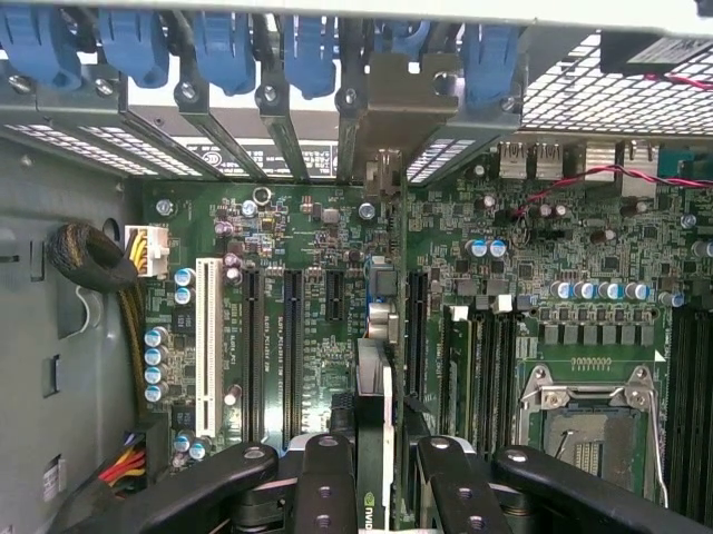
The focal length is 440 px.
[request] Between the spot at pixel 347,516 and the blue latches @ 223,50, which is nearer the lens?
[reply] spot at pixel 347,516
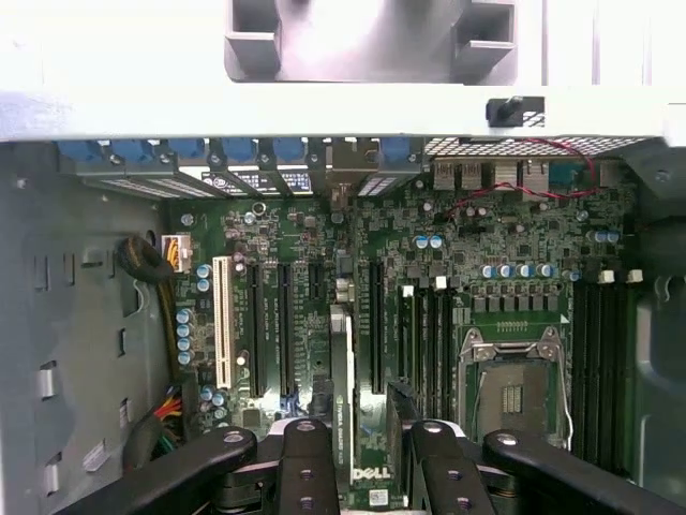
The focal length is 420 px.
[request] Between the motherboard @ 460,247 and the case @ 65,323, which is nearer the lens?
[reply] case
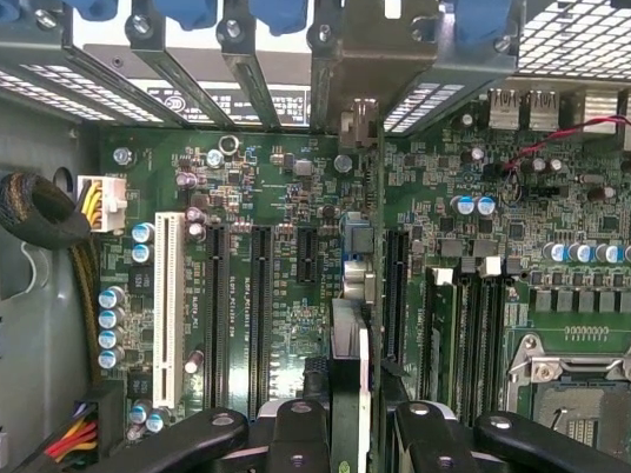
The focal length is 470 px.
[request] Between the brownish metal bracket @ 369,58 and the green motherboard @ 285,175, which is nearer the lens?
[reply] brownish metal bracket
